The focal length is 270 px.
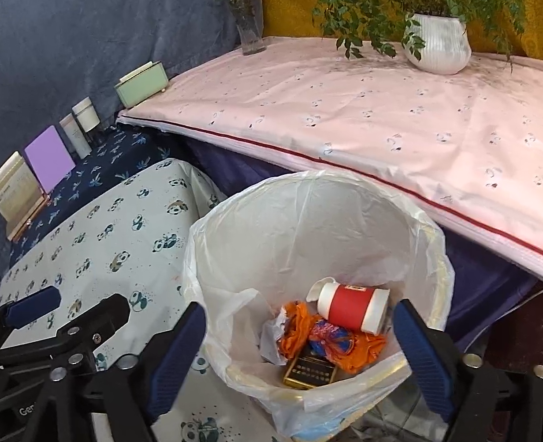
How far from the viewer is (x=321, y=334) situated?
0.33 metres

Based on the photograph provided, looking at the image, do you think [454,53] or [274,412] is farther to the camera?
[454,53]

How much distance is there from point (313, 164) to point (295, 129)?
0.207 ft

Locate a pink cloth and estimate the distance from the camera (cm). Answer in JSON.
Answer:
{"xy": [386, 122], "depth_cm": 33.1}

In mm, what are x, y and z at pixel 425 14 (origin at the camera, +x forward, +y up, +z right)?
(391, 454, 313)

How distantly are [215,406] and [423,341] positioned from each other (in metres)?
0.18

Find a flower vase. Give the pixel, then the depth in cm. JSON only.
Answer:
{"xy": [251, 32], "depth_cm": 90.0}

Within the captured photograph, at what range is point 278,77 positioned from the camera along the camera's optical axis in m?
0.59

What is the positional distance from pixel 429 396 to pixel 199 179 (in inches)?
21.51

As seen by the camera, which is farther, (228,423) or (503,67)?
(503,67)

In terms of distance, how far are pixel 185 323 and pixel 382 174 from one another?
243 mm

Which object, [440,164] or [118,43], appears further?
[118,43]

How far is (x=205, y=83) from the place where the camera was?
75.7 cm

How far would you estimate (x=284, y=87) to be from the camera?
51.8 centimetres

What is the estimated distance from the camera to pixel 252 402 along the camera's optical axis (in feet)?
0.66

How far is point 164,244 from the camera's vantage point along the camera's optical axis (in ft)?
1.07

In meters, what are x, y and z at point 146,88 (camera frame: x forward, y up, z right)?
(0.820, 0.468, -0.454)

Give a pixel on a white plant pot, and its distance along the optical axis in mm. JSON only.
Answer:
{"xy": [437, 45], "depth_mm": 389}

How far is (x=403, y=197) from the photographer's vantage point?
24.5 cm

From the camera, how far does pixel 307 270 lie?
42.1 centimetres
